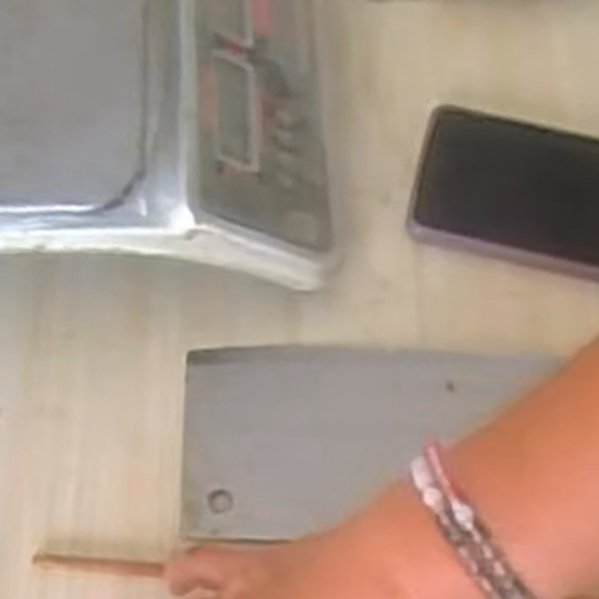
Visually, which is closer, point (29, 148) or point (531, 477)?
point (531, 477)

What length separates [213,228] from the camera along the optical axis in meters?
0.545

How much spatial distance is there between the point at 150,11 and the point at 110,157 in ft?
0.274

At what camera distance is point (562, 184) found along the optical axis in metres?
0.628

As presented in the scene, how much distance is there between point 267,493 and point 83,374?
102 mm

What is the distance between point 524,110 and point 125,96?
22.4 centimetres

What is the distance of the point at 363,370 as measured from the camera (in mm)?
590

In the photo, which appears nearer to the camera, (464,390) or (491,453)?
(491,453)

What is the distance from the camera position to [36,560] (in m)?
0.541

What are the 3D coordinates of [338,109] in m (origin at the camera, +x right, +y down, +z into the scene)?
(0.019, -0.094, 0.629)

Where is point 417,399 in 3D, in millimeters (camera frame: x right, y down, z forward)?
(53, 45, 584)

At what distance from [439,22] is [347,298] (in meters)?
0.168

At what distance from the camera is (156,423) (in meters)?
0.575

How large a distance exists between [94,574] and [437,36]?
1.069 feet

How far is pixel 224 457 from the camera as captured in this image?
56.6 centimetres

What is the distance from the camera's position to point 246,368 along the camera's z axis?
587 millimetres

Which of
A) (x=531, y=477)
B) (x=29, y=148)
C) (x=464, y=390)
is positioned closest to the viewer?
(x=531, y=477)

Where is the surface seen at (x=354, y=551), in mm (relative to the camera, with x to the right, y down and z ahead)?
(18, 84, 432)

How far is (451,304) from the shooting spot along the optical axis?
1.993ft

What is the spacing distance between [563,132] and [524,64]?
47mm

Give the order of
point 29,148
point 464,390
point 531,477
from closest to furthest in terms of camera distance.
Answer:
point 531,477
point 29,148
point 464,390

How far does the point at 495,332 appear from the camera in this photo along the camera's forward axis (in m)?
0.600
